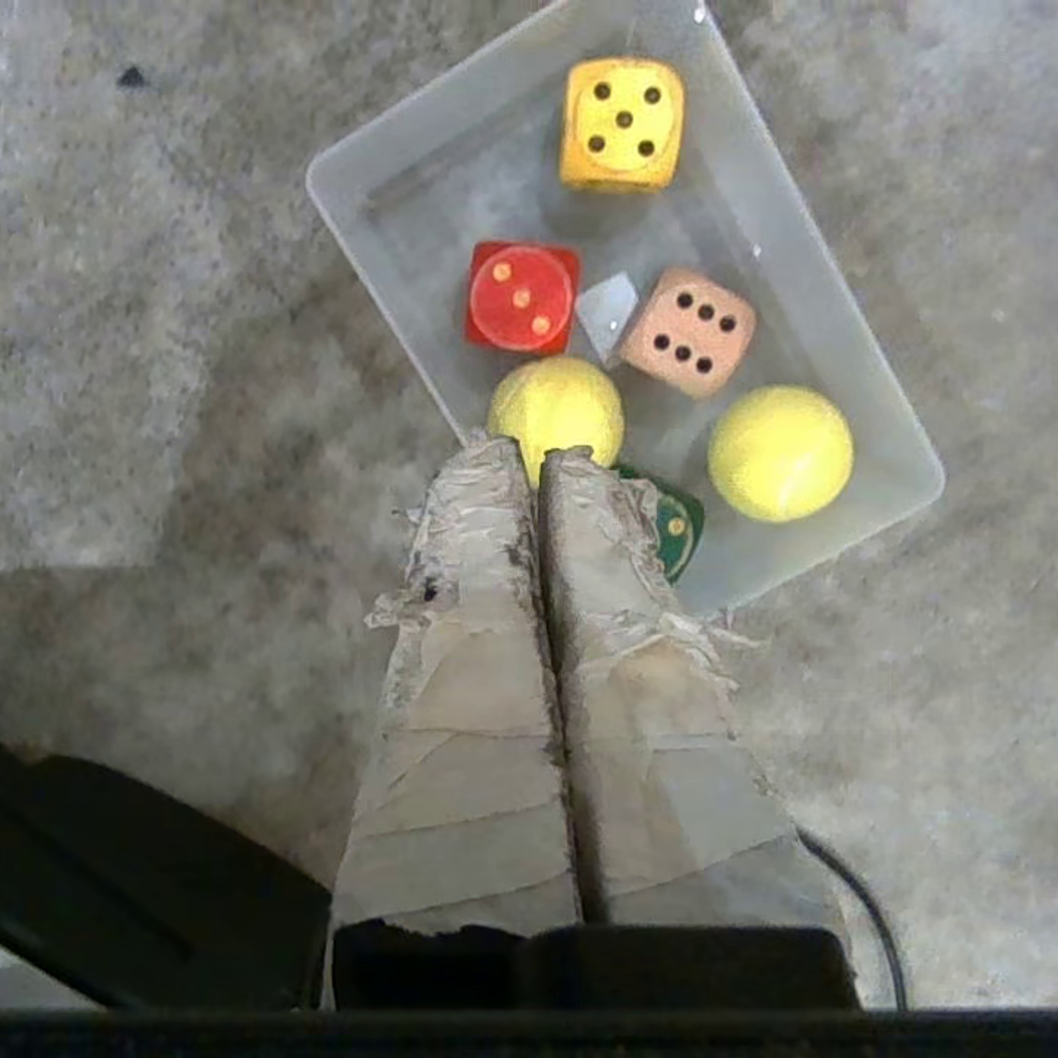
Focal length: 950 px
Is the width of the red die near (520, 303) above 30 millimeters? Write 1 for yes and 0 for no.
1
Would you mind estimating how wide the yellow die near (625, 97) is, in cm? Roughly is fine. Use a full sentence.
The real-world width of the yellow die near (625, 97) is close to 5 centimeters.
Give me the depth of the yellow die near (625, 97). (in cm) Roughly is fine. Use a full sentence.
The range from the camera to the yellow die near (625, 97) is 41 centimeters.
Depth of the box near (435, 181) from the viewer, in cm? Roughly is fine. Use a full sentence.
The box near (435, 181) has a depth from the camera of 47 centimeters.
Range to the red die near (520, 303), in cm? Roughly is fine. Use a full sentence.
Relative to the camera, the red die near (520, 303) sits at a depth of 43 centimeters.
